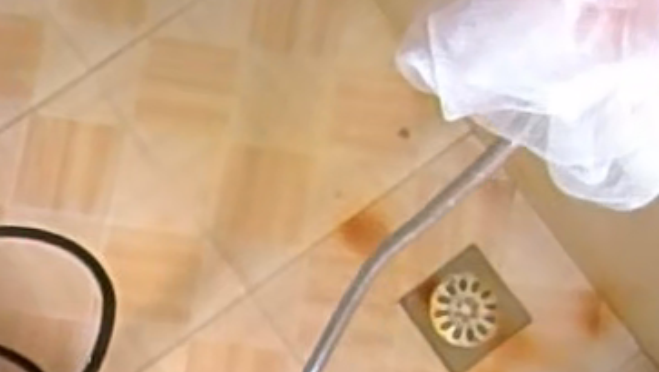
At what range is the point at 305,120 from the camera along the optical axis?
1278 millimetres

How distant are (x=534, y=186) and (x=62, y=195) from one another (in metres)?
0.500

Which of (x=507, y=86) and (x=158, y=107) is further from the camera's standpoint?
(x=158, y=107)

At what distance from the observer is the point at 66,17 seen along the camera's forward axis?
50.67 inches

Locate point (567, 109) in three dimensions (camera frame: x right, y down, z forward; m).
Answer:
(0.085, -0.027, 0.414)

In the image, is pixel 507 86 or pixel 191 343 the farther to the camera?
pixel 191 343

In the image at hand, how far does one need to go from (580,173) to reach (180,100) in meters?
0.872

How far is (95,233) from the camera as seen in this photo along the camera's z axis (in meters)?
1.259

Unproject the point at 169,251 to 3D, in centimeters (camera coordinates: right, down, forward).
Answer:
(-16.6, 6.8, 124.9)

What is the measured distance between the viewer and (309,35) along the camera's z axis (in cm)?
127.9

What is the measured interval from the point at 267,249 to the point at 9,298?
0.849ft

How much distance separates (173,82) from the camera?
1.287 m

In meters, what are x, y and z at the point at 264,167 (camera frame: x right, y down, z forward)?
(-0.070, -0.020, 1.276)

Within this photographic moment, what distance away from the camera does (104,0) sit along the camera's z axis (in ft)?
4.240

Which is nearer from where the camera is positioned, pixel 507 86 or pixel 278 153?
pixel 507 86

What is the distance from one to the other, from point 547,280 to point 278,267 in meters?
0.284

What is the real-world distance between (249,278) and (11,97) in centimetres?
31.7

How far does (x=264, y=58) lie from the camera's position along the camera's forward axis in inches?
50.58

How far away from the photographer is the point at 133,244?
4.104ft

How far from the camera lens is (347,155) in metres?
1.271

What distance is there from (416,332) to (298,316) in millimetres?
124
